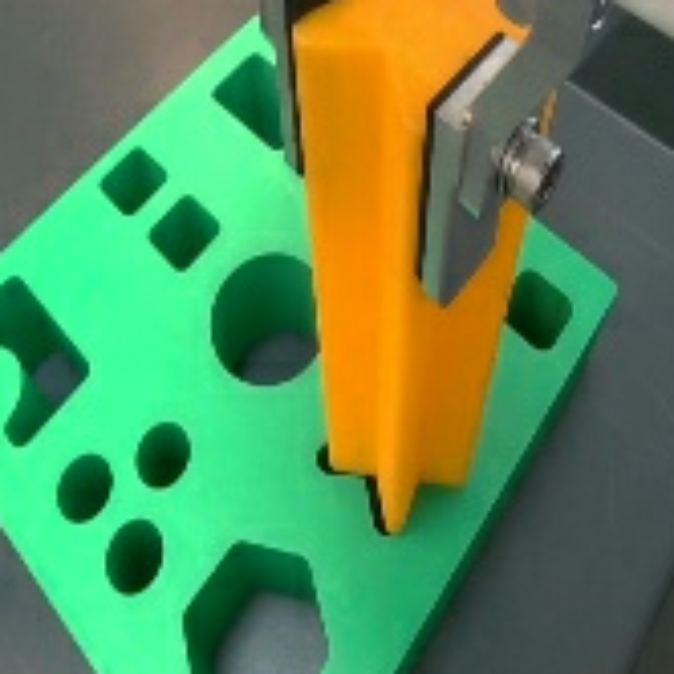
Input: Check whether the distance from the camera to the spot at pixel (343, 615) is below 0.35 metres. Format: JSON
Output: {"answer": true}
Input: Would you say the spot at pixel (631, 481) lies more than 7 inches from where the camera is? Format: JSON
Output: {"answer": true}
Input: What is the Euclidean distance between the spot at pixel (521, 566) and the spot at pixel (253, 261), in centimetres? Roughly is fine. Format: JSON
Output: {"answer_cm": 16}
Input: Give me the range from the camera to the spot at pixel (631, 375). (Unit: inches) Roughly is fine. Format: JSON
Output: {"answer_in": 12}
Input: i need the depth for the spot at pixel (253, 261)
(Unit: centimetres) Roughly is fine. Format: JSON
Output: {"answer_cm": 30}
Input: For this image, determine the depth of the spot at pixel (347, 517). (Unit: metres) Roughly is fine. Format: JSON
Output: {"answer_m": 0.24}
